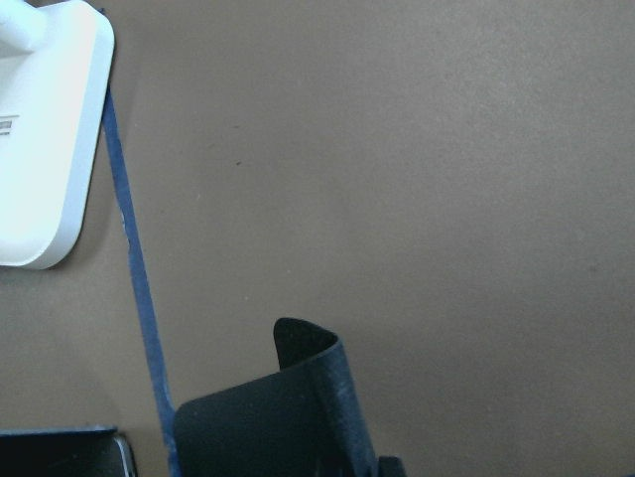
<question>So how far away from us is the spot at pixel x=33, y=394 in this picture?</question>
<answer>25.9 centimeters</answer>
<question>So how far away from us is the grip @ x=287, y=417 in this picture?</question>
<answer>15.3 centimeters</answer>
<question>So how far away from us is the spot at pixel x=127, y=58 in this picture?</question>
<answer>28.6 centimeters</answer>
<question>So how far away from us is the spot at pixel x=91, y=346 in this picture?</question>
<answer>25.2 centimeters</answer>
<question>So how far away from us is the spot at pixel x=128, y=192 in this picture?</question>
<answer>26.4 centimeters</answer>
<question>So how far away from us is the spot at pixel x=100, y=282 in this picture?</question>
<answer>25.9 centimeters</answer>
